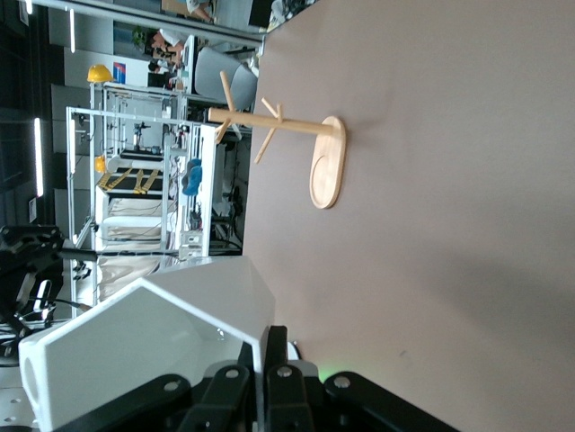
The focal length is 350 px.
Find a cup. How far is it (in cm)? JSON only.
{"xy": [147, 346], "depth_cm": 17.0}
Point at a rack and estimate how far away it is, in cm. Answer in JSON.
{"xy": [327, 166], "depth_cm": 84.3}
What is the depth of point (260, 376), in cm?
12.5
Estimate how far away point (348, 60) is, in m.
0.78
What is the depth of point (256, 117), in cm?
75.4
